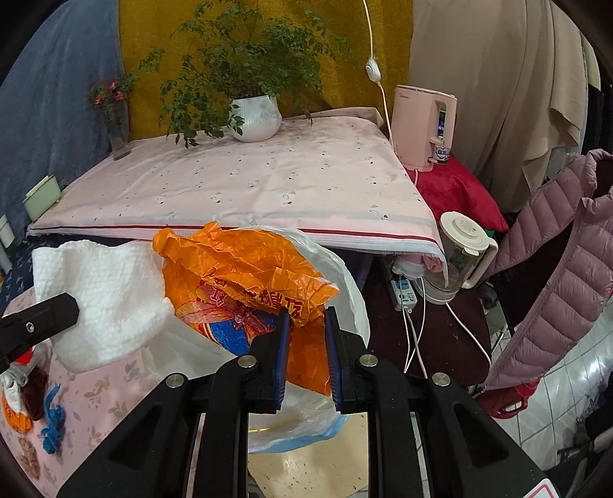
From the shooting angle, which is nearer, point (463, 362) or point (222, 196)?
point (222, 196)

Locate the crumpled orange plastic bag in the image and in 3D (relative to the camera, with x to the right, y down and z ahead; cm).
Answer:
(245, 276), at (-3.6, 1.1, 13.5)

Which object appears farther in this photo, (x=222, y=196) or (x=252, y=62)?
(x=252, y=62)

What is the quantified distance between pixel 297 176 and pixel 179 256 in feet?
1.071

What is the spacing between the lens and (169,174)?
1.605 ft

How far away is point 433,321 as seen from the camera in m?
0.523

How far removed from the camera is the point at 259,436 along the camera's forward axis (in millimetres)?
147

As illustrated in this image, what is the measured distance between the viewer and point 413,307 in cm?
54.1

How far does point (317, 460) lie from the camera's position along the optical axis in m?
0.296

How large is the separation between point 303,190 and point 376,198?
0.388 feet

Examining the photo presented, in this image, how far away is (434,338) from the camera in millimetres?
490

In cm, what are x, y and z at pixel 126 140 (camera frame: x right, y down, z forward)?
(-86.5, -55.9, 77.9)

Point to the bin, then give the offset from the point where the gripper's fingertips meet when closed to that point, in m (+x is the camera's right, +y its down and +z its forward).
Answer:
[345, 291], offset (0.040, 0.001, 0.128)

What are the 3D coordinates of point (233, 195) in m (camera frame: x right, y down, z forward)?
(-0.126, -0.104, 0.376)

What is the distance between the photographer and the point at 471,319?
519 millimetres

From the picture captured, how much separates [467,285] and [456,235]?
212 millimetres

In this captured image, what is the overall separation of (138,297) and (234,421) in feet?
0.361

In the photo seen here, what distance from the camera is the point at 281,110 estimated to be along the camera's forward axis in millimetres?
728

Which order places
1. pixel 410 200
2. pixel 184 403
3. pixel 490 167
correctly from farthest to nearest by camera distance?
1. pixel 490 167
2. pixel 410 200
3. pixel 184 403
